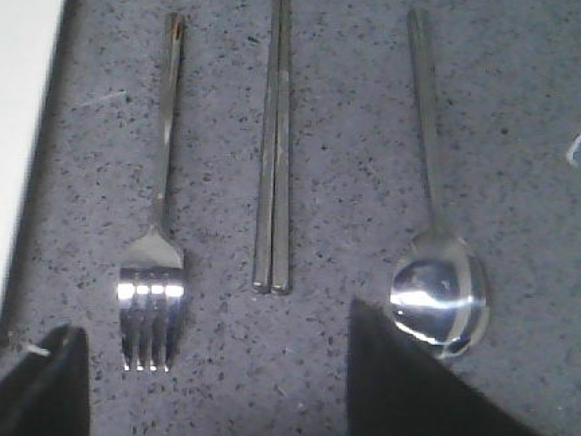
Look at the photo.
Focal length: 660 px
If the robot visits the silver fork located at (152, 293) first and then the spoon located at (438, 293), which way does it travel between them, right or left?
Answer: Right.
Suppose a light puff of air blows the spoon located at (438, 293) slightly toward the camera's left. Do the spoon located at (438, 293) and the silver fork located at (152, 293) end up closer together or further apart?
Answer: Closer together.
